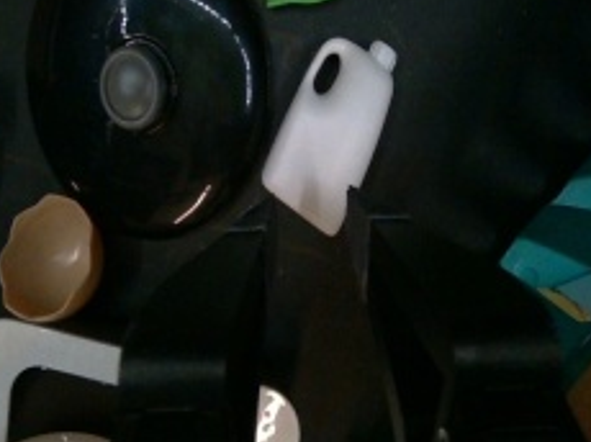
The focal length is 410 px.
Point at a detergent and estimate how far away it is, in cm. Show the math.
Position in the image: (330, 124)
Endpoints: (291, 108), (375, 148)
Span in pixels = sqrt((375 - 291)^2 + (148 - 108)^2) = 93 px
True span ≈ 4.0 cm
Depth = focal length * true span / span in pixels = 410 * 4.0 / 93 = 17.6 cm
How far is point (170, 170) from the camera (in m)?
0.190
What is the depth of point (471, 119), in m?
0.200
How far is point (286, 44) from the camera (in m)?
0.196
